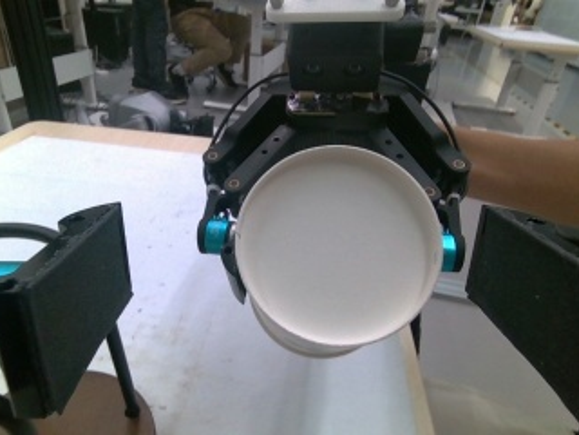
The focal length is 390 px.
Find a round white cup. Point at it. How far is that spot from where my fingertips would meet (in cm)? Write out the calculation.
Where the fingertips would meet: at (296, 243), depth: about 11.4 cm
Round white cup: at (341, 251), depth: about 12.5 cm
Forward = object depth - fingertip depth = 12.5 - 11.4 = 1.1 cm
Right of the fingertips: about 1.5 cm
Down from the fingertips: about 0.3 cm
Distance = sqrt(forward^2 + right^2 + down^2) = sqrt(1.1^2 + 1.5^2 + 0.3^2) = 1.9 cm
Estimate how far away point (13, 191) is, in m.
0.444
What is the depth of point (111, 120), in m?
1.980
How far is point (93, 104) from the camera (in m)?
2.399
